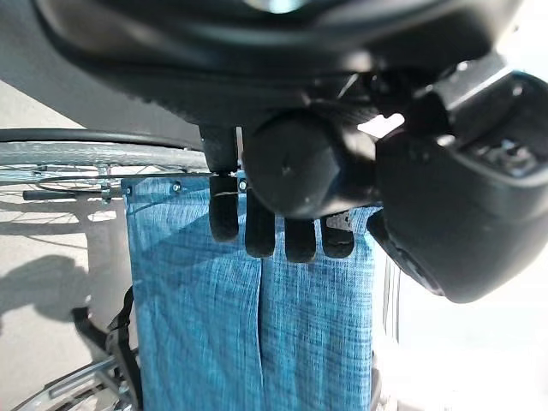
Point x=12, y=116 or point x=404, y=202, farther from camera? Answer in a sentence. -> That's point x=12, y=116.
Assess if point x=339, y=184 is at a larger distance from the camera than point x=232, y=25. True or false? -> true
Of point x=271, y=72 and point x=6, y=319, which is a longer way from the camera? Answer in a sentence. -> It would be point x=6, y=319.
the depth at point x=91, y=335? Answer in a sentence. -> That's 74 cm.
